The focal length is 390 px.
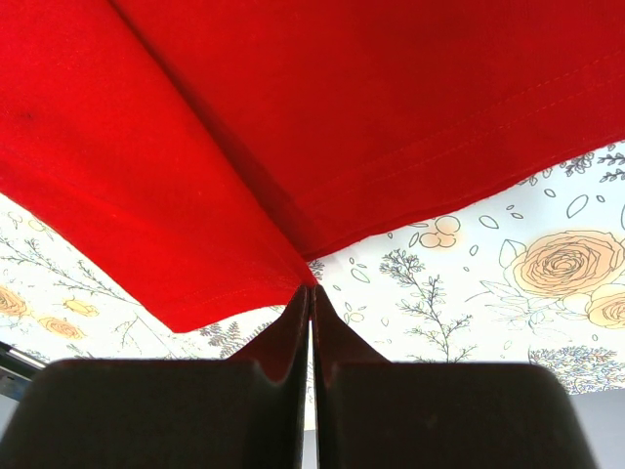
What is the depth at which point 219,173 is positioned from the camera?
134 mm

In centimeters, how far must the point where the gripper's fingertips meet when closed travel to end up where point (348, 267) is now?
2.5

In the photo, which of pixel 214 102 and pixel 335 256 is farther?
pixel 335 256

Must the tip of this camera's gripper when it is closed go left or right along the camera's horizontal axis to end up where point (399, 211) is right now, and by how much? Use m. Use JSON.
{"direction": "right", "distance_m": 0.032}

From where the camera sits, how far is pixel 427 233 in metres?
0.146

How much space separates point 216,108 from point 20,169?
0.084 metres

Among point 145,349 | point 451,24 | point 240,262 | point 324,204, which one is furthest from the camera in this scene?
point 145,349

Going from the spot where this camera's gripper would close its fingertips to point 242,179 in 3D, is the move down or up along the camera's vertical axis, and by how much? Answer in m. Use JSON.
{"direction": "up", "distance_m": 0.040}

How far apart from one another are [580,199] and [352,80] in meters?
0.086

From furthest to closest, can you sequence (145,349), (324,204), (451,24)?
(145,349)
(324,204)
(451,24)

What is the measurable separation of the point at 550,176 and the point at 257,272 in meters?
0.114

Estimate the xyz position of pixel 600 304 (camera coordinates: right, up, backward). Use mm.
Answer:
(122, -28, -161)

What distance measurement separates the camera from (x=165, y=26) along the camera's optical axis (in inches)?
4.13

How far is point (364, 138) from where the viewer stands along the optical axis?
0.121 meters

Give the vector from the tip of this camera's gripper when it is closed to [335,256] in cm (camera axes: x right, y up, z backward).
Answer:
(1.1, 1.2, -1.3)

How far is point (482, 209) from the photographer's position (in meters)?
0.135

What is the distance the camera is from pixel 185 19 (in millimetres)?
103

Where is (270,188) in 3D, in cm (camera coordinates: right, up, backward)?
(-1.5, 1.8, -13.8)

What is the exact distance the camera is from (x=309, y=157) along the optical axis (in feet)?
0.421

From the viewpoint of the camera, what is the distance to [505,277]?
157mm

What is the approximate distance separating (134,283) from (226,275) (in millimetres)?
47

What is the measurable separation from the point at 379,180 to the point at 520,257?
0.221 ft

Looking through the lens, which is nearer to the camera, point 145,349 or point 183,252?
point 183,252

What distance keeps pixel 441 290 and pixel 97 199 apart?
14.7cm

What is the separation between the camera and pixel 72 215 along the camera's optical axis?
0.156 meters

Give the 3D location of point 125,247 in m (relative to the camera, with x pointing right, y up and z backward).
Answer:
(-0.082, -0.004, -0.167)

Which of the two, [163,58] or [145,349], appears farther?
[145,349]
